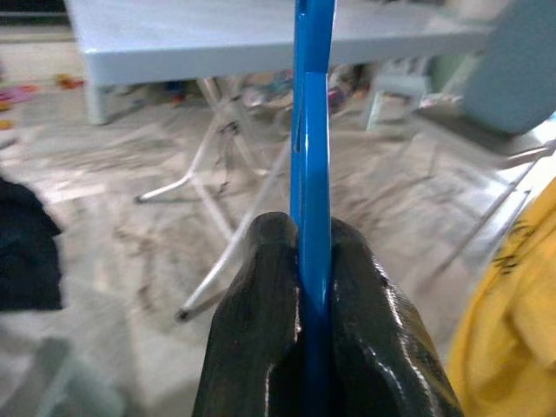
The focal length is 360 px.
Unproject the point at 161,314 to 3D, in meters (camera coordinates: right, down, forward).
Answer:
(-0.316, 0.285, 0.921)

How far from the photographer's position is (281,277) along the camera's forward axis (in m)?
0.065

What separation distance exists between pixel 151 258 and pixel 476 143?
1.023 m

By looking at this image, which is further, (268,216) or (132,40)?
(132,40)

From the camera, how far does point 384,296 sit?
6.2 cm

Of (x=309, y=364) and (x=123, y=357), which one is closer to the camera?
(x=309, y=364)

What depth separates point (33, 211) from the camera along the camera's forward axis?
15.15 inches

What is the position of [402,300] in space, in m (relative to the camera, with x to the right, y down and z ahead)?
(0.022, 0.017, 0.064)

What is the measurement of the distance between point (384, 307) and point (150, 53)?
457mm

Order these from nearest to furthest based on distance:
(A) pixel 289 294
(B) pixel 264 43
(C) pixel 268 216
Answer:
(A) pixel 289 294 < (C) pixel 268 216 < (B) pixel 264 43

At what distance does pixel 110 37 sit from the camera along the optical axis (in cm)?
44.2

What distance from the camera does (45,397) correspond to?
19.60 inches

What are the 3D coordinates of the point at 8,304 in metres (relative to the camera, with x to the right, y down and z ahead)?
(-0.231, 0.084, 0.297)

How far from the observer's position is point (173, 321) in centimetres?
91.0

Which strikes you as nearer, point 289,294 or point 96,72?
point 289,294

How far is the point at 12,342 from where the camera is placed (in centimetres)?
31.0

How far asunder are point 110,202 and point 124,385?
26.03 inches

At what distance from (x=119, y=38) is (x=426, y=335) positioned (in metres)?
0.504

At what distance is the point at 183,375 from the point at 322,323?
0.870 meters

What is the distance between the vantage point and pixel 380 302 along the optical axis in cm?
6.1

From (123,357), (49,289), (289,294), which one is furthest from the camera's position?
(123,357)

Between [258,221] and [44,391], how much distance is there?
0.586 metres

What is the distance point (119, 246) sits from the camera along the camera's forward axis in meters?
1.088
